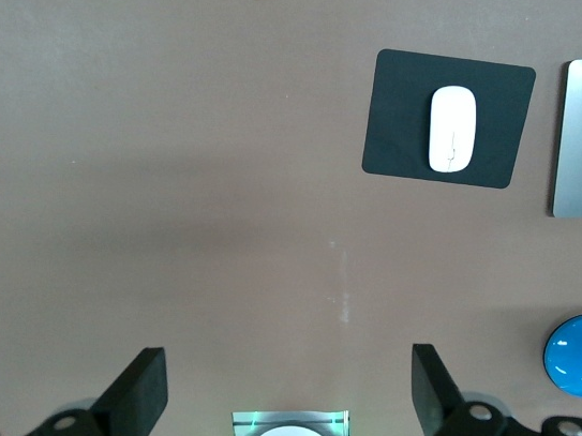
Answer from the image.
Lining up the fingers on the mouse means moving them 18.4 cm right and 14.8 cm up.
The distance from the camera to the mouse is 52.8 cm.
